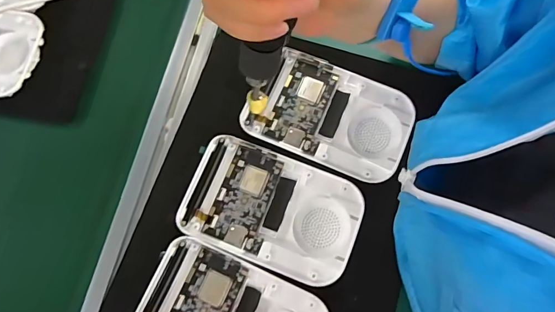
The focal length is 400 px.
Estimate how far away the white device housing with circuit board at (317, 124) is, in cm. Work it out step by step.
Endpoints: (247, 97), (400, 161)
Real size ≈ 16.4 cm
Size in pixels = sqrt((400 - 247)^2 + (161 - 97)^2) = 166 px
Depth = focal length * real size / size in pixels = 400 * 16.4 / 166 = 39.5 cm
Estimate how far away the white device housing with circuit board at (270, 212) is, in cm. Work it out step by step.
Endpoints: (193, 175), (353, 245)
Real size ≈ 15.8 cm
Size in pixels = sqrt((353 - 193)^2 + (245 - 175)^2) = 175 px
Depth = focal length * real size / size in pixels = 400 * 15.8 / 175 = 36.1 cm
